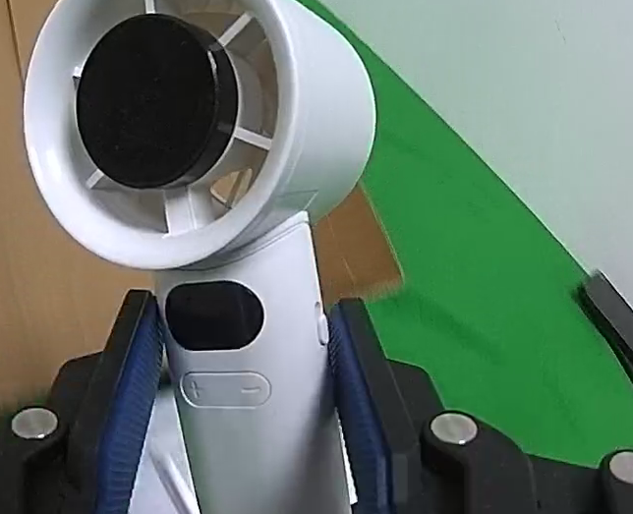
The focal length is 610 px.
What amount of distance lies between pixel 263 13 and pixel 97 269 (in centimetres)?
26.0

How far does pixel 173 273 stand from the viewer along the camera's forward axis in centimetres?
11.0

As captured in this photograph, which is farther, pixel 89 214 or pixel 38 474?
pixel 89 214

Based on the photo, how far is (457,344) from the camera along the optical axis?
489 mm

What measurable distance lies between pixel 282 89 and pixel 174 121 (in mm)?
19

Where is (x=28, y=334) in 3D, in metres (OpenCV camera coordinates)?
(-0.144, 0.044, 0.280)

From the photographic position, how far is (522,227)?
2.349 ft

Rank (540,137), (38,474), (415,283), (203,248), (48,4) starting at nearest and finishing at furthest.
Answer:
(38,474) → (203,248) → (48,4) → (415,283) → (540,137)

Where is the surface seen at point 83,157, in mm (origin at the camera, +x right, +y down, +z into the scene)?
(-43, -18, 105)

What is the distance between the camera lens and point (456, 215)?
0.646 meters

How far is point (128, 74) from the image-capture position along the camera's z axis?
9.6 centimetres

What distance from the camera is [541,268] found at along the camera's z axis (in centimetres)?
66.5

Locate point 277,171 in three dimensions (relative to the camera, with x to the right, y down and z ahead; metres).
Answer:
(-0.006, -0.013, 0.093)

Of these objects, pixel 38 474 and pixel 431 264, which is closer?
pixel 38 474

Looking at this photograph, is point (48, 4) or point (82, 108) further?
point (48, 4)

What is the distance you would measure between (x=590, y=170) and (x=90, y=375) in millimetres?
739

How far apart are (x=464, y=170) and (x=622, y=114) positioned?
21.8 centimetres

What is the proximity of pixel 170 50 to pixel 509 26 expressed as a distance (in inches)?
29.99

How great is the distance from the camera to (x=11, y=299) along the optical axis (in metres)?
0.280

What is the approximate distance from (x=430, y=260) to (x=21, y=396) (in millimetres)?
384

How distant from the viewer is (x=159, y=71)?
9.4 centimetres

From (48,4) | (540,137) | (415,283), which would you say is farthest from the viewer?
(540,137)

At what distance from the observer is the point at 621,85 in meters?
0.658
